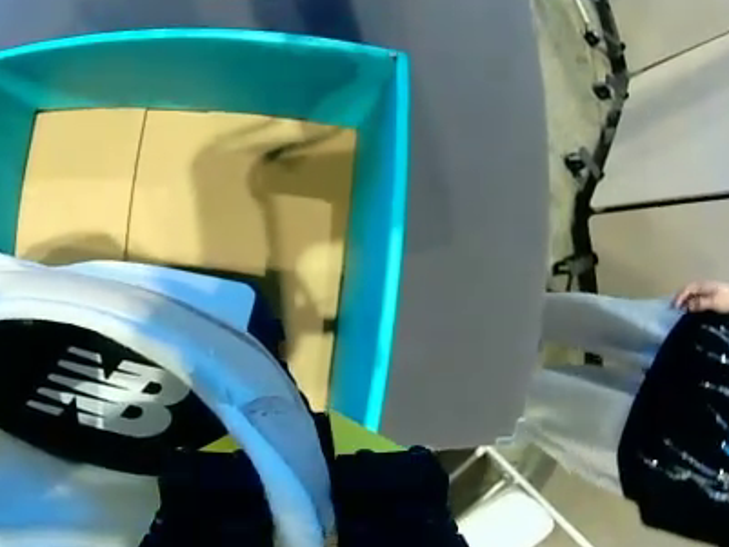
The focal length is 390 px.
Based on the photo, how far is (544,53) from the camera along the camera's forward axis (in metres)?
1.295

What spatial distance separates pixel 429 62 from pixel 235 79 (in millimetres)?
226

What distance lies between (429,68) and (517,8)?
20.2 cm

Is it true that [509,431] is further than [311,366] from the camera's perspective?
Yes

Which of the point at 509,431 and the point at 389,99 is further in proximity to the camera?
the point at 509,431

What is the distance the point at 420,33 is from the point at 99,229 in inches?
16.07

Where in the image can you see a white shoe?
(2, 367)

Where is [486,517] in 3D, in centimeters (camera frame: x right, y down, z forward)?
(34.5, 63.4, 83.3)

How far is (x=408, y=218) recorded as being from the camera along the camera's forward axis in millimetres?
379

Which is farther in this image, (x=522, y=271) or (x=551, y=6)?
(x=551, y=6)

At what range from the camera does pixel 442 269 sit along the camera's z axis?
1.280ft

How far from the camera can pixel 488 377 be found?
0.409 m

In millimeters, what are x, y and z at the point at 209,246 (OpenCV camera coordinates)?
(-142, -25, 335)

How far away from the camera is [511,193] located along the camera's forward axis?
40.6cm

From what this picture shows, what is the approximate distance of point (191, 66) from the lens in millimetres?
240

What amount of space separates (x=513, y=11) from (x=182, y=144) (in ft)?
1.501

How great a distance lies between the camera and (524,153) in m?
0.409

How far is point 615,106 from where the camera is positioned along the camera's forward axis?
1384mm
